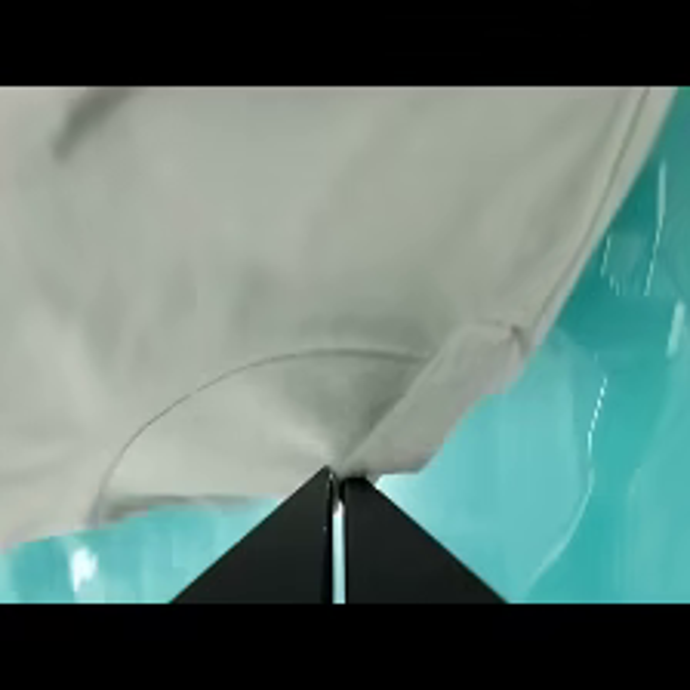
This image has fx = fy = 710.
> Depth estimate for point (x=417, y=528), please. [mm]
133 millimetres.
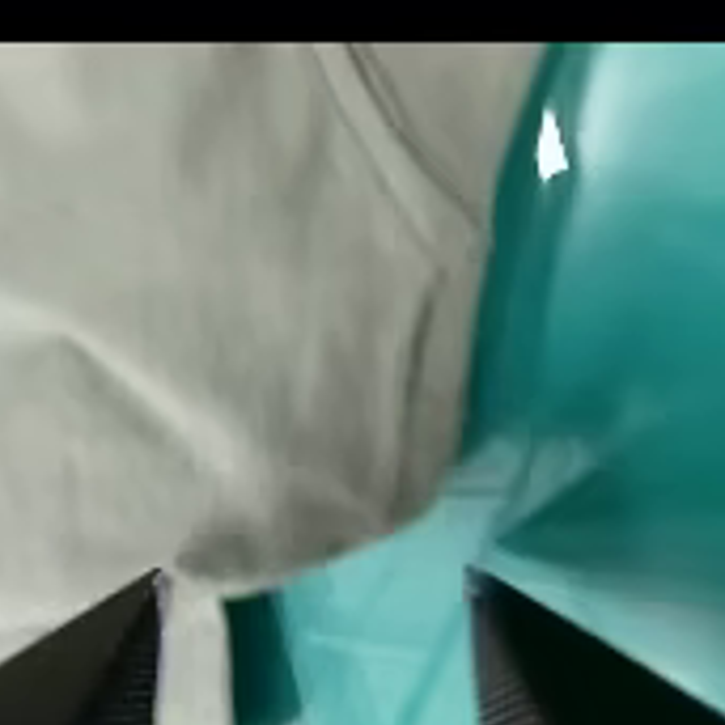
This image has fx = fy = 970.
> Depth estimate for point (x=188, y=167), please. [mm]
135 millimetres.
